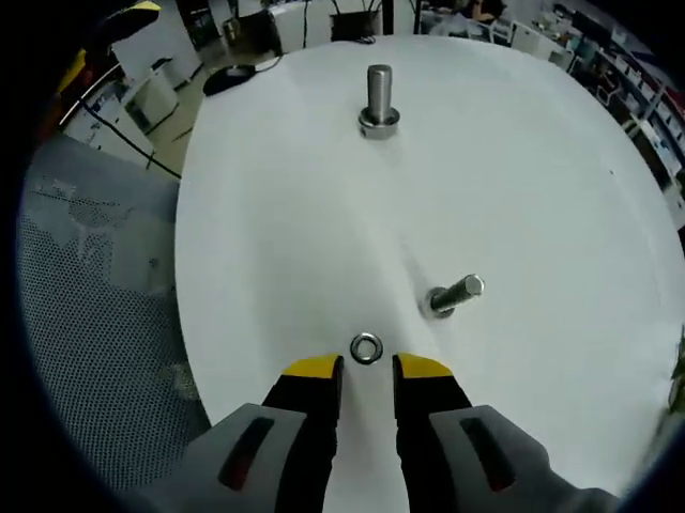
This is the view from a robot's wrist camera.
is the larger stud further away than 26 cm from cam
Nope

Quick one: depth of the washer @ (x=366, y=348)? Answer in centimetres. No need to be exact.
The camera is separated from the washer @ (x=366, y=348) by 13 cm.

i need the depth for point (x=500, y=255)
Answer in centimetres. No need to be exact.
The camera depth at point (x=500, y=255) is 14 cm.

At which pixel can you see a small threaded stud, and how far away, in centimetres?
(x=455, y=295), 9 cm

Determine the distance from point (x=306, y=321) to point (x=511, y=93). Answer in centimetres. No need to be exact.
The direct distance between point (x=306, y=321) and point (x=511, y=93) works out to 41 cm.

